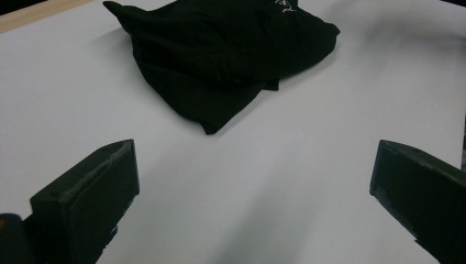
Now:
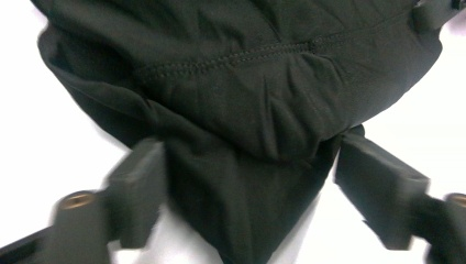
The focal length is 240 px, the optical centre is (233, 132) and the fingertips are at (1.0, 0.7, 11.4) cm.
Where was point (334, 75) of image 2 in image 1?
[246, 55]
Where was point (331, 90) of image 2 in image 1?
[244, 60]
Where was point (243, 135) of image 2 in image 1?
[208, 74]
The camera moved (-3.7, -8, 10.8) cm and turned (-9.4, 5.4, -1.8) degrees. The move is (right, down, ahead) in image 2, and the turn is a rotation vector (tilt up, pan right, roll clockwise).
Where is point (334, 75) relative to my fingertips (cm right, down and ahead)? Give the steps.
In image 1: (246, 55)
Lens distortion: small
Without the rotation = (246, 55) rotated by (9.4, -5.4, 1.8) degrees = (227, 9)
Shift in x = 227 - 334 = -107 px
Pixels from centre = 227 - 233 = -6 px
Depth = (focal length * move right - pixels from centre * move ahead) / shift = (240 * (-3.7) - (-6) * 10.8) / (-107) = (-888 - (-64.8)) / (-107) = -823.2 / (-107) = 7.7 cm
Right of the camera = (x - centre x) * depth / focal length = (334 - 233) * 7.7 / 240 = 3.2 cm
Down from the camera = (y - centre y) * depth / focal length = (75 - 132) * 7.7 / 240 = -1.8 cm
Offset = (right, down, depth) - fingertips = (3.2, -1.8, 7.7) - (1.0, 0.7, 11.4) = (2.2, -2.5, -3.7) cm
Would the fingertips close on that exact spot? no
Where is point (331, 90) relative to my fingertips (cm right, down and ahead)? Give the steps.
In image 1: (244, 60)
Lens distortion: small
Without the rotation = (244, 60) rotated by (9.4, -5.4, 1.8) degrees = (224, 14)
Shift in x = 224 - 331 = -107 px
Pixels from centre = 224 - 233 = -9 px
Depth = (focal length * move right - pixels from centre * move ahead) / shift = (240 * (-3.7) - (-9) * 10.8) / (-107) = (-888 - (-97.2)) / (-107) = -790.8 / (-107) = 7.4 cm
Right of the camera = (x - centre x) * depth / focal length = (331 - 233) * 7.4 / 240 = 3.0 cm
Down from the camera = (y - centre y) * depth / focal length = (90 - 132) * 7.4 / 240 = -1.3 cm
Offset = (right, down, depth) - fingertips = (3.0, -1.3, 7.4) - (1.0, 0.7, 11.4) = (2.0, -2.0, -4.0) cm
Would the fingertips close on that exact spot? no
